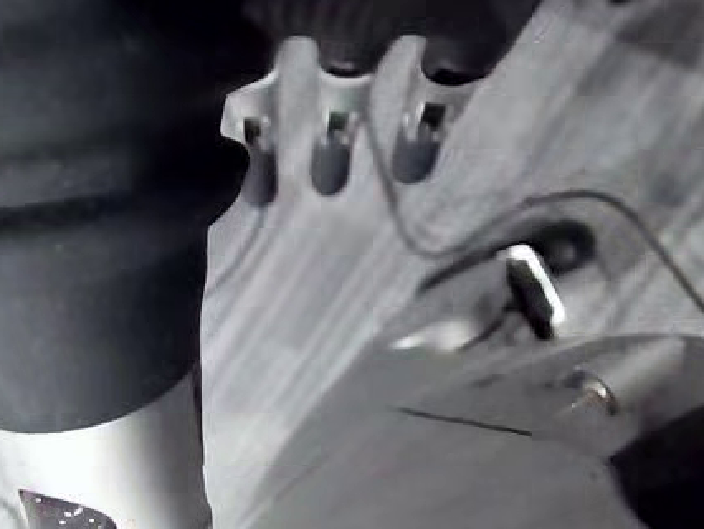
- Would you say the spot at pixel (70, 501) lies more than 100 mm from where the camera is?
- no
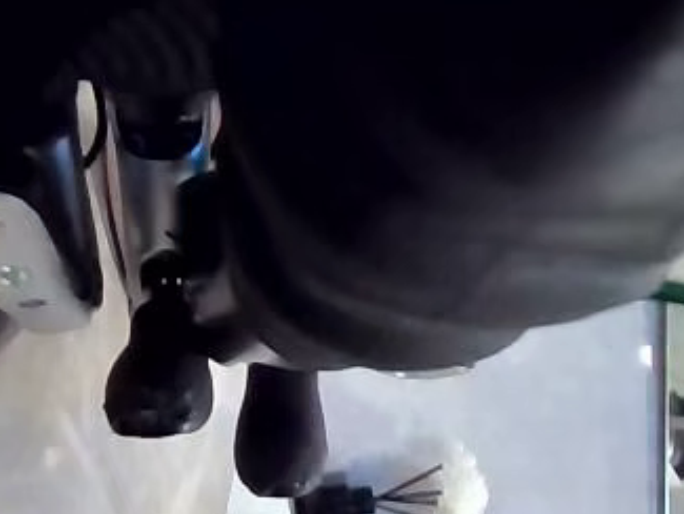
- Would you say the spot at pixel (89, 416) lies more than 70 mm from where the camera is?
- yes
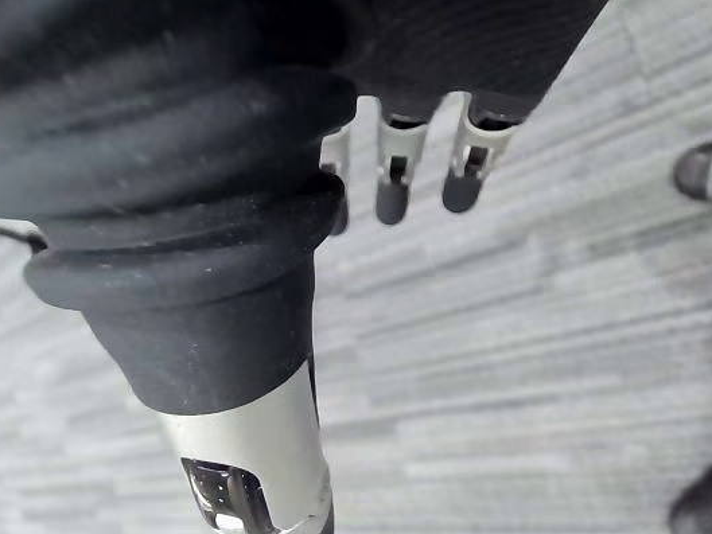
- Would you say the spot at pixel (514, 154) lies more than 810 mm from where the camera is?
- no
